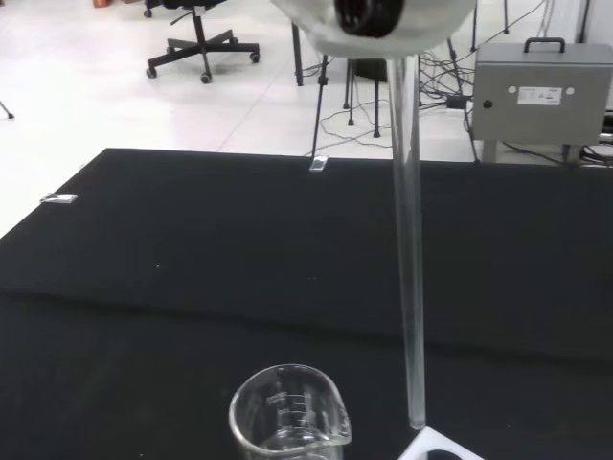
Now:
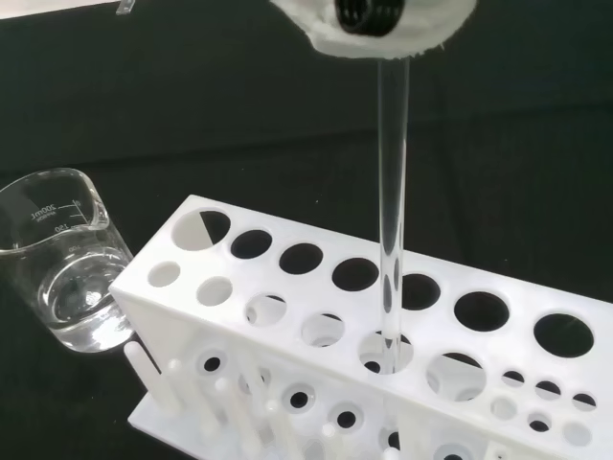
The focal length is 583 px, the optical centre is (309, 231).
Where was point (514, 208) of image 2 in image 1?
out of view
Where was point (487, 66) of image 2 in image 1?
out of view
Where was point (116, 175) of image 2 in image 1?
[310, 343]
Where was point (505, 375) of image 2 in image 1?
out of view
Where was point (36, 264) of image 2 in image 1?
out of view
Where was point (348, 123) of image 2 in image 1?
[539, 341]
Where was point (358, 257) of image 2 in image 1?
out of view
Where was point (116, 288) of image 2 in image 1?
out of view
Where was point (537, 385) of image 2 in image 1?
out of view
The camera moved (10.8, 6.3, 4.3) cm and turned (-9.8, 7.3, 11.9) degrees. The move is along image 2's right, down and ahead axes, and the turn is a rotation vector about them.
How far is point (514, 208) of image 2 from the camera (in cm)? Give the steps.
In image 1: out of view, so can't triangulate
Depth: about 40.5 cm
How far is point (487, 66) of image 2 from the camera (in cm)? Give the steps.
In image 1: out of view, so can't triangulate
Depth: about 52.8 cm
